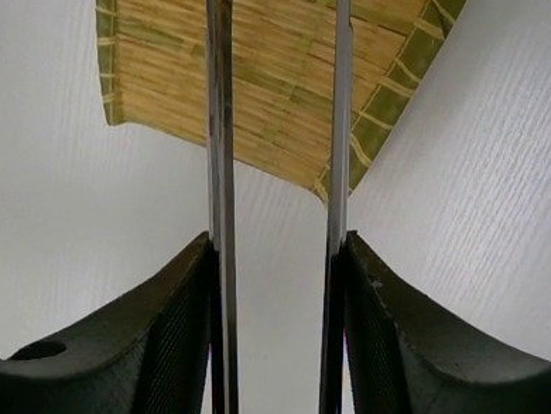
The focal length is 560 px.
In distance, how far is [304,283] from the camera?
0.311m

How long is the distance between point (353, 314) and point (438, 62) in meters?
0.167

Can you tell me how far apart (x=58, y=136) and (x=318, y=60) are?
0.171 m

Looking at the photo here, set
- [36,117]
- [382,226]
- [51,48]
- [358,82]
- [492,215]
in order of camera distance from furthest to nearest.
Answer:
[36,117] > [51,48] > [382,226] > [492,215] > [358,82]

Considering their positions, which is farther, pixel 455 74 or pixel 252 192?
pixel 252 192

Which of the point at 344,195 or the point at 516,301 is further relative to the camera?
the point at 516,301

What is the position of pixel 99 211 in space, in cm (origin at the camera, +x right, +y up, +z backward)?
(-10.6, -0.2, -33.8)

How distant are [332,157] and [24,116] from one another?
7.79 inches

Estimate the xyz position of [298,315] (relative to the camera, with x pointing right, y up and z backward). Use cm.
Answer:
(1.3, -6.1, -32.0)

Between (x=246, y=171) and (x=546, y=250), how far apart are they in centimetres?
15.4

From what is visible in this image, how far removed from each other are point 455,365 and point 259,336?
0.908ft

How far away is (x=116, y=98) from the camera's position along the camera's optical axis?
27.0 centimetres

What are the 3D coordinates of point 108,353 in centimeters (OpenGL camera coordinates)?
(-2.1, -1.8, -7.2)

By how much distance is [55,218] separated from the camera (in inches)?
13.86

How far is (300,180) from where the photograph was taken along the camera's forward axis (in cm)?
25.7

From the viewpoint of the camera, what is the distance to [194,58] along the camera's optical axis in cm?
25.9

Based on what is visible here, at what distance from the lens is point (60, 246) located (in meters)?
0.360

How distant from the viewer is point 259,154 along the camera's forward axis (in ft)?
0.858

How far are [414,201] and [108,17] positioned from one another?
17.0cm

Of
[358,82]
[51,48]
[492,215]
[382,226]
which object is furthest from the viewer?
[51,48]

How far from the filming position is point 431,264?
0.282 meters

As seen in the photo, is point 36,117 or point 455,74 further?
point 36,117

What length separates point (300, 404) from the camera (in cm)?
34.5
